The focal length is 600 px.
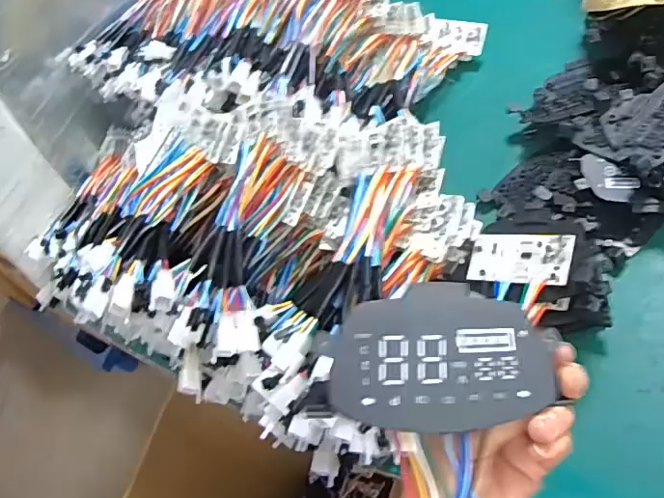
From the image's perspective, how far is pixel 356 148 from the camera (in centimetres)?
51.2

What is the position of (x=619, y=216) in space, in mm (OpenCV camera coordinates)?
(236, -24, 450)

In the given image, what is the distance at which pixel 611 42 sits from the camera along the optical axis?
0.546 metres

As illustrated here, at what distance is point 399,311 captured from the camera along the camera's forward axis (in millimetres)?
268

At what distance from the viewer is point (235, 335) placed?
45.7 cm

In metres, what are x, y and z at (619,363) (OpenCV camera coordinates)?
(0.205, 0.089, 0.394)

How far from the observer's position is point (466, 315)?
0.890 feet

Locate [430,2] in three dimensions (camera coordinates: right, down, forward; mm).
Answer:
(185, -498, 1119)

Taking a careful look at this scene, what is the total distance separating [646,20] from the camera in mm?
492

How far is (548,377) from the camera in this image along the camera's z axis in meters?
0.262

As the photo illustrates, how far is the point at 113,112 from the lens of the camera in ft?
2.967

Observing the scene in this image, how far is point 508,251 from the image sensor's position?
0.414 metres
